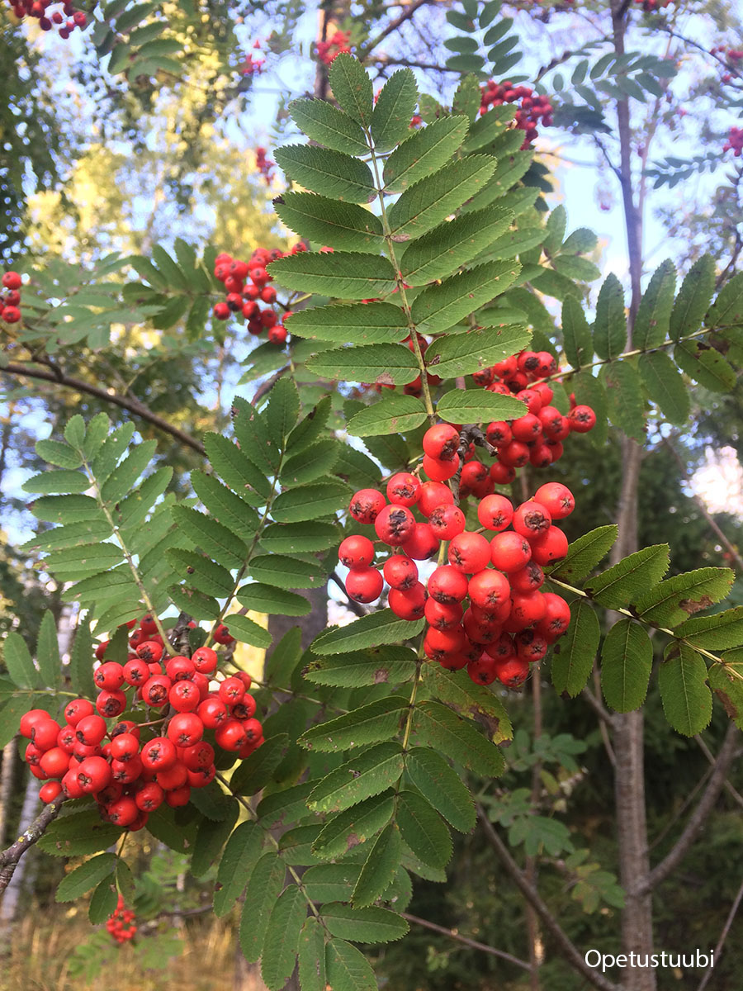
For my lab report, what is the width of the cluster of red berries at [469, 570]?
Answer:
In reality, the cluster of red berries at [469, 570] is 7.7 cm wide.
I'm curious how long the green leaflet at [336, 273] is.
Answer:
The actual length of the green leaflet at [336, 273] is close to 4.4 cm.
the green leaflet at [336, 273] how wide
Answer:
Edge to edge, the green leaflet at [336, 273] spans 1.5 cm.
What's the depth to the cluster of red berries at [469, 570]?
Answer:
The photo places the cluster of red berries at [469, 570] at a depth of 24.4 cm.
